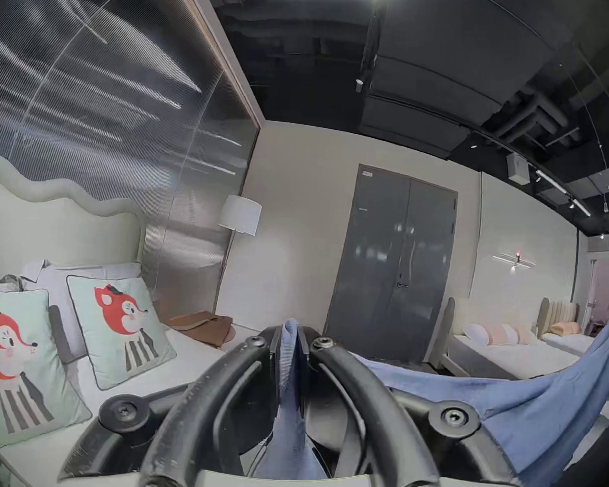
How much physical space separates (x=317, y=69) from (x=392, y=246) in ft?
8.948

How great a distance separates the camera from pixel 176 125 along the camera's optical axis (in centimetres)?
120.7

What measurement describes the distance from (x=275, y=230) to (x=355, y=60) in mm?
2548

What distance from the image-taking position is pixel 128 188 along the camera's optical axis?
0.950 metres

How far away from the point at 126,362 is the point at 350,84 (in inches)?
147.63

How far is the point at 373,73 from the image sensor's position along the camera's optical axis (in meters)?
1.513

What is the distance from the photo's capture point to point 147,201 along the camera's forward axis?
1.135 m

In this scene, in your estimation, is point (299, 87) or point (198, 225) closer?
point (198, 225)

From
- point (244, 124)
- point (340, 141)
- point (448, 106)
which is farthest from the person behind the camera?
point (340, 141)

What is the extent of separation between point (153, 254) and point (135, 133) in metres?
0.824

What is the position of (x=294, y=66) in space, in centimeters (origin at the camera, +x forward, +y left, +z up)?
(253.5, 11.0, 263.1)

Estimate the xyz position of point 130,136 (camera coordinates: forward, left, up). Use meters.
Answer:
(0.852, 0.966, 0.596)

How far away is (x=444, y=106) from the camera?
1.614 m

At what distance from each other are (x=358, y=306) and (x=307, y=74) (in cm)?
337.5

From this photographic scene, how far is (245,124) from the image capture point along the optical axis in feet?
7.420

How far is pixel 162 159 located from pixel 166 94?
45.3 centimetres

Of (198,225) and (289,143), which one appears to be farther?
(289,143)

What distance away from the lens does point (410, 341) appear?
2412mm

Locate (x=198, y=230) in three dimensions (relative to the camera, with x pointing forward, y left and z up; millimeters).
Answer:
(1853, 978, 114)

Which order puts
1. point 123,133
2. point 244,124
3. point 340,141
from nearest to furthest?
point 123,133
point 244,124
point 340,141

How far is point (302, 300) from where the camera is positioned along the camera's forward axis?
251.7cm

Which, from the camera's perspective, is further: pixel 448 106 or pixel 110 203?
pixel 448 106

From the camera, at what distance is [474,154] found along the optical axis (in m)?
2.482
